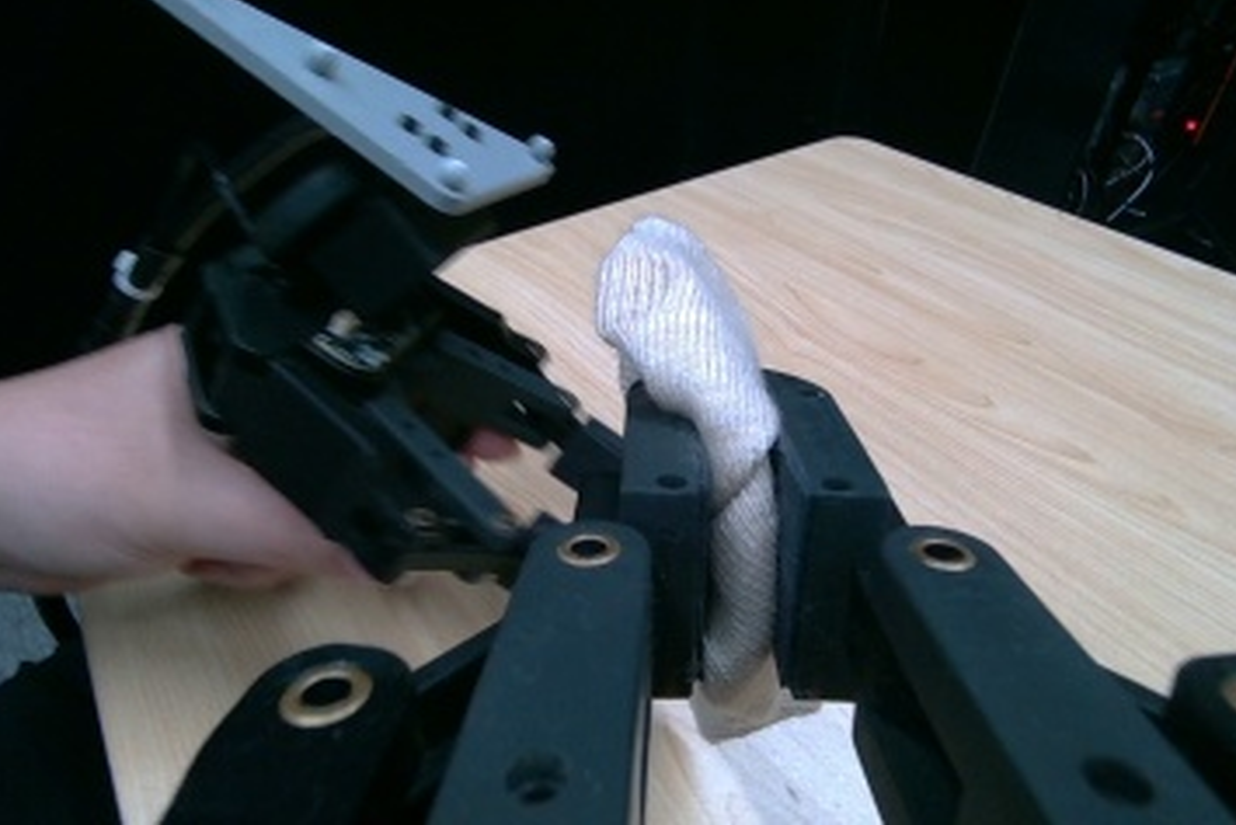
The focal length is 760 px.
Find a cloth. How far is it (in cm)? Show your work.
Location: (670, 311)
Edge pixels: (649, 217), (774, 717)
Apparent size = √((774 - 649)² + (717 - 217)²) = 515 px
Real size ≈ 7.1 cm
Depth = focal length × real size / apparent size = 760 × 7.1 / 515 = 10.5 cm
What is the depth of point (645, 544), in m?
0.07
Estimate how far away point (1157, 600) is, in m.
0.27
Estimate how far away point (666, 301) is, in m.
0.10
